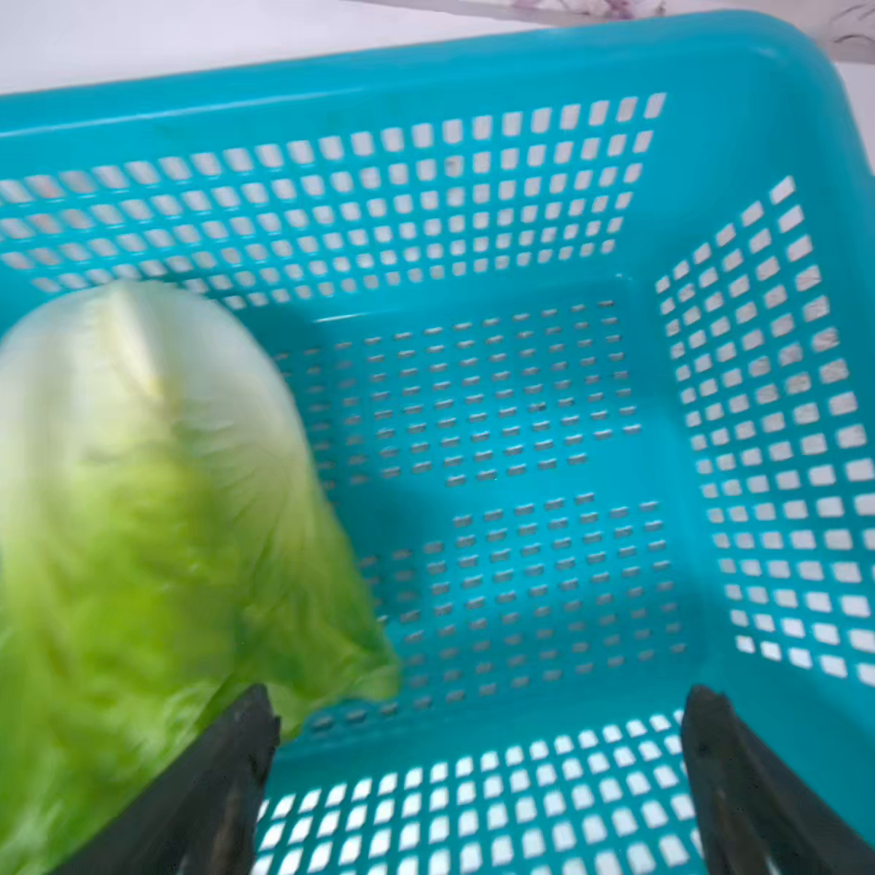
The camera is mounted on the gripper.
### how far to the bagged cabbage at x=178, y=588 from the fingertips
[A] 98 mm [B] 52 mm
A

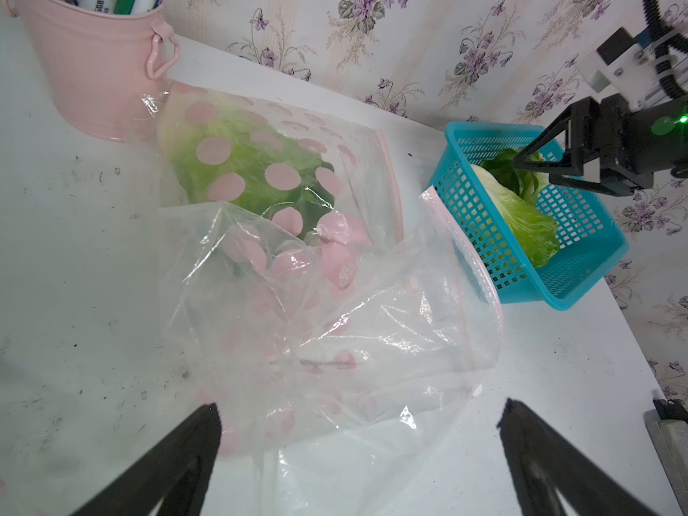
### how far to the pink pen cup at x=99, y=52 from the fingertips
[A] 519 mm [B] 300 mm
B

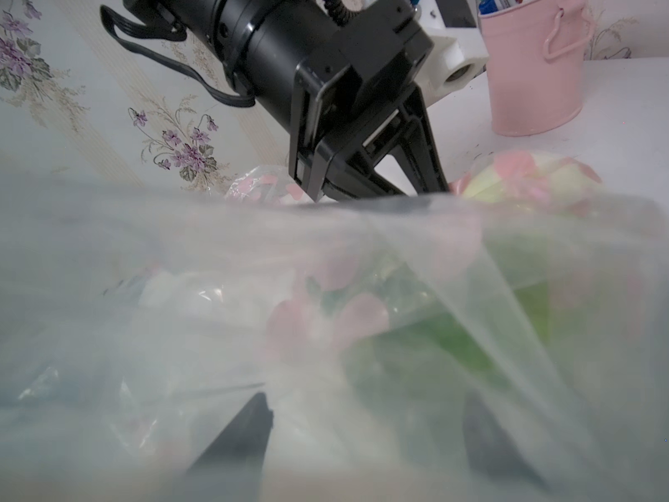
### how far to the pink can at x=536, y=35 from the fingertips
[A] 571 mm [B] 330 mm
B

